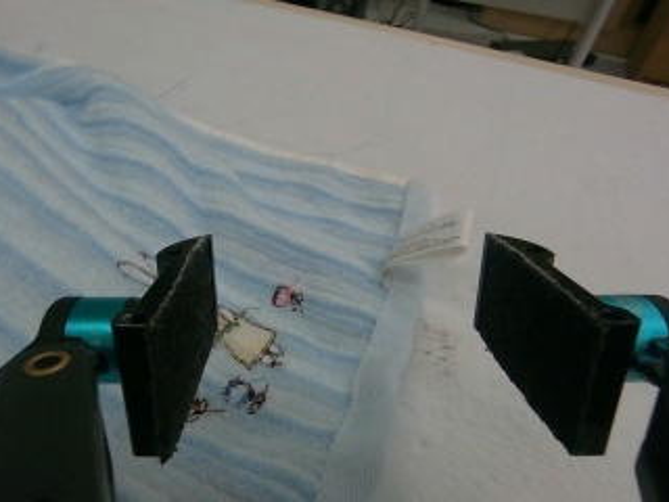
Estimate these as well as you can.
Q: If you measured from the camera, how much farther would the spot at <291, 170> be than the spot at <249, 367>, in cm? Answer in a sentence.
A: Relative to the camera, the spot at <291, 170> is deeper than the spot at <249, 367> by 8.1 centimeters.
